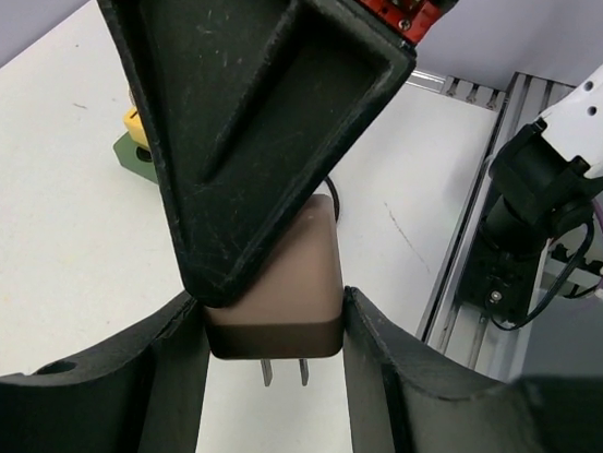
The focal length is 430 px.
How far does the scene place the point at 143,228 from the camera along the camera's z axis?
19.26 inches

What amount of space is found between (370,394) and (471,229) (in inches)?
16.91

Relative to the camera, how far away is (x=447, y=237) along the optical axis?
48.4 cm

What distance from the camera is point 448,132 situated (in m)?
0.573

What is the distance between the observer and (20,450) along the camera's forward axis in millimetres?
48

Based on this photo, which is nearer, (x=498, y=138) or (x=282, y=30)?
(x=282, y=30)

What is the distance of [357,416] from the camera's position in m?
0.110

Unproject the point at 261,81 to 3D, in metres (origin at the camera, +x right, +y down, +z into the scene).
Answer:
(-0.009, -0.032, 0.095)

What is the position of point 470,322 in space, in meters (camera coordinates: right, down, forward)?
(0.171, 0.097, 0.428)

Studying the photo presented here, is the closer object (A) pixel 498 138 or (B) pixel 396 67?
(B) pixel 396 67

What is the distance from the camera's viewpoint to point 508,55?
2.031ft

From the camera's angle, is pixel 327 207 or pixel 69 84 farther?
pixel 69 84

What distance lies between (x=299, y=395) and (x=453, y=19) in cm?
54.6

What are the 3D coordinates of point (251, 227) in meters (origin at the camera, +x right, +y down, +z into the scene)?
(-0.013, 0.000, 0.112)

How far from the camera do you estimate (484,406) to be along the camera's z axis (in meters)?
0.043

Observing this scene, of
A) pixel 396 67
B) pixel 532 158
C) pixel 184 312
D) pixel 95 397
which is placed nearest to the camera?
pixel 95 397

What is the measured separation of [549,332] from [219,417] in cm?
33.0

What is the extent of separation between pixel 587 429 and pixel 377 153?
53.7 centimetres

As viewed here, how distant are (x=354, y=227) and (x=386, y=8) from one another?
0.414 metres

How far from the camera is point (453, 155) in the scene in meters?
0.551

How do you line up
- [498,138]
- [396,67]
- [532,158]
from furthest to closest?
1. [498,138]
2. [532,158]
3. [396,67]

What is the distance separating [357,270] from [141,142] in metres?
0.286

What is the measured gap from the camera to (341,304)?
13.3 cm
